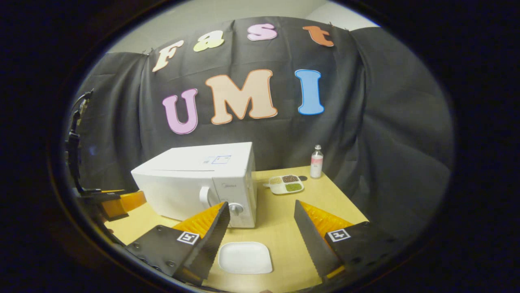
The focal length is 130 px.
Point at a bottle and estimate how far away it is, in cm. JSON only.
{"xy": [316, 161], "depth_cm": 63.0}
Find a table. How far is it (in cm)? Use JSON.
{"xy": [333, 195], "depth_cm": 49.0}
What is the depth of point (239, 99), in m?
0.652
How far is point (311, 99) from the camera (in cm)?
65.7
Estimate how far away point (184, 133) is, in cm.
73.4
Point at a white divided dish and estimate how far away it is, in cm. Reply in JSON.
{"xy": [285, 184], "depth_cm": 62.7}
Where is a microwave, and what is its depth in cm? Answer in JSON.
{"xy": [195, 183], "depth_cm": 30.1}
